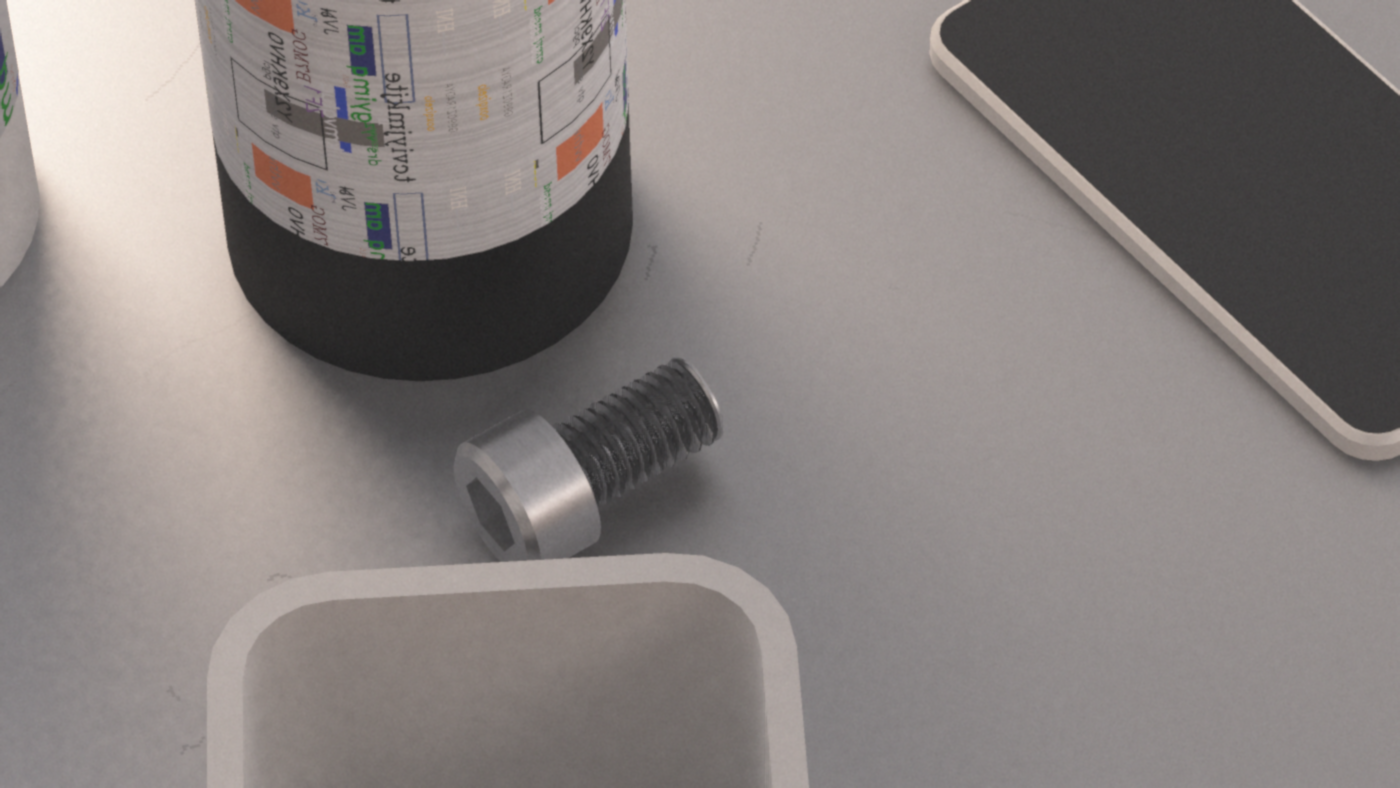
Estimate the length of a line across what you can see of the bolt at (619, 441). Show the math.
Actual span: about 5.6 cm
Edges: (473, 523), (712, 391)
Span in the image = sqrt((712 - 473)^2 + (523 - 391)^2) = 273 px
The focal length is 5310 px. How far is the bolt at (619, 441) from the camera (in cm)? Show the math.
Depth = focal length * actual span / span in the image = 5310 * 5.6 / 273 = 108.9 cm
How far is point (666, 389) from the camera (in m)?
1.090
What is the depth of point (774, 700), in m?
0.963
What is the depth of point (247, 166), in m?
1.091
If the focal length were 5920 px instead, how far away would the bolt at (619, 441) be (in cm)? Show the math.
Depth = focal length * actual span / span in the image = 5920 * 5.6 / 273 = 121.4 cm
